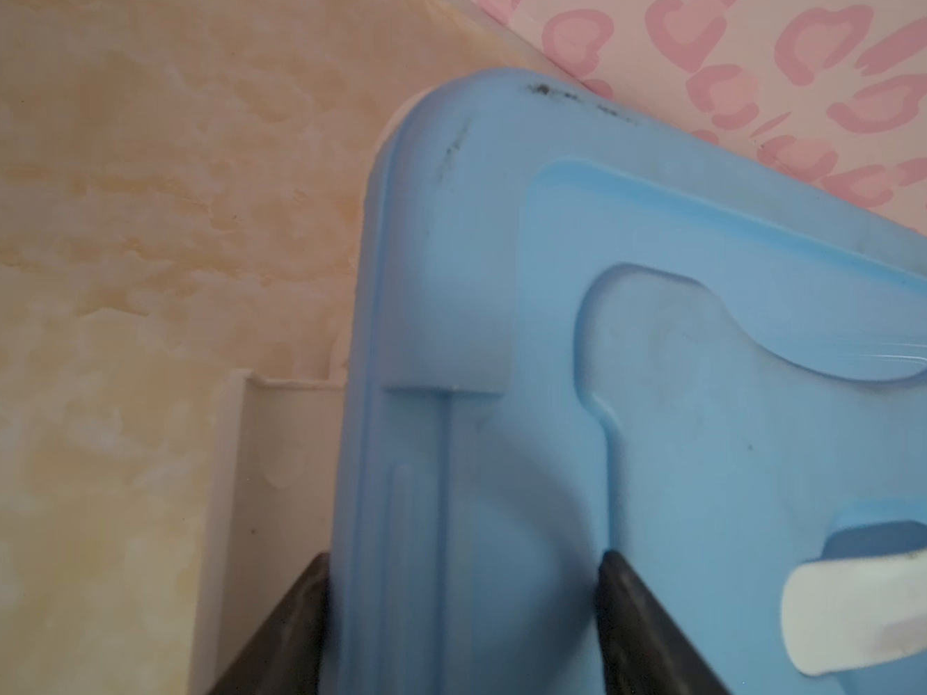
<question>Should the end effector go left or right so it's aligned with the blue lid?</question>
<answer>Right.</answer>
<question>If the end effector travels 1 centimetre straight along where it's pointed, does it stop short of the blue lid?</question>
<answer>Yes.</answer>
<question>Which way in the onboard image, up or down, gets the tool pointing at the blue lid?</question>
<answer>Up.</answer>
